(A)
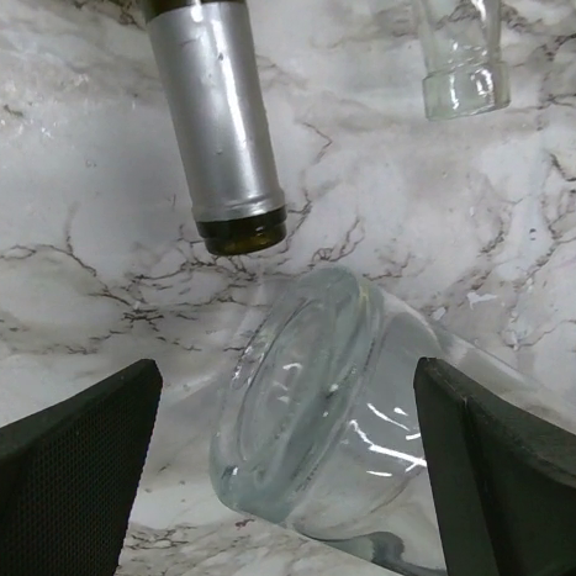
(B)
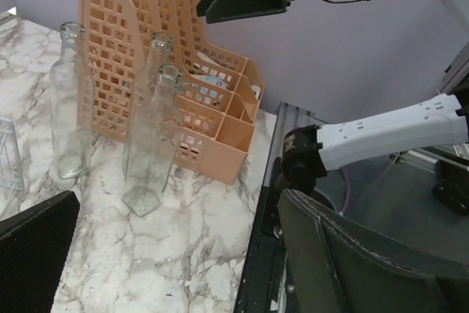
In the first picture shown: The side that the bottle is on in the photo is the left.
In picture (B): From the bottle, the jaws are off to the right as seen in the photo.
